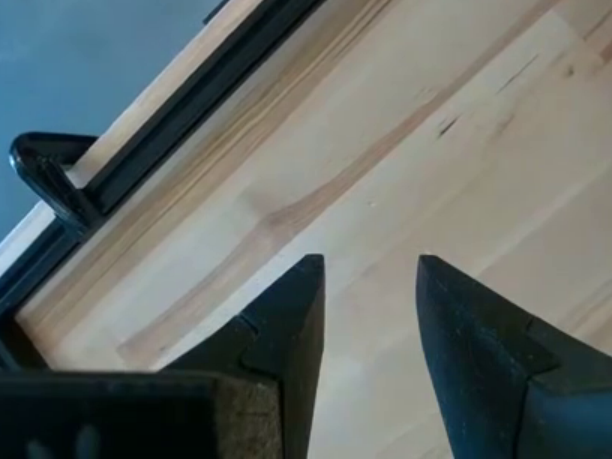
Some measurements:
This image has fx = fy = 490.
Query: How far left or right should I steer the arm to line up with the black clamp at (53, 165)?
Result: 191 mm to the left
Query: If we only count the gripper's forward direction, how far is the black clamp at (53, 165) from the fingertips?
Result: about 203 mm
